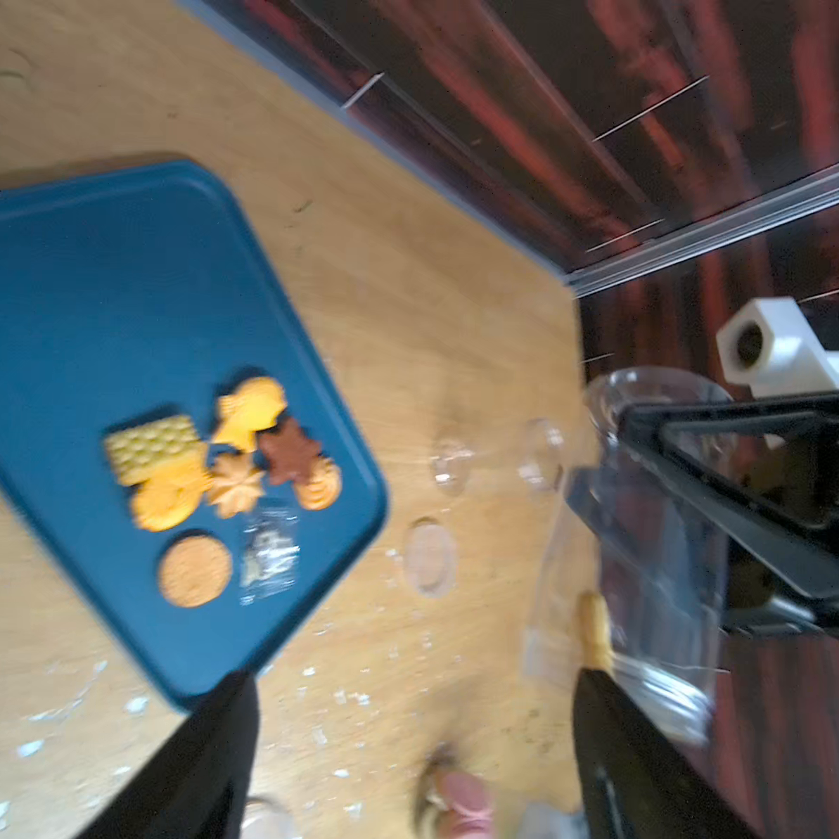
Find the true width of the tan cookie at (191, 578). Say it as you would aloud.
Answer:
two inches
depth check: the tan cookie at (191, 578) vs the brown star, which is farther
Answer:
the brown star
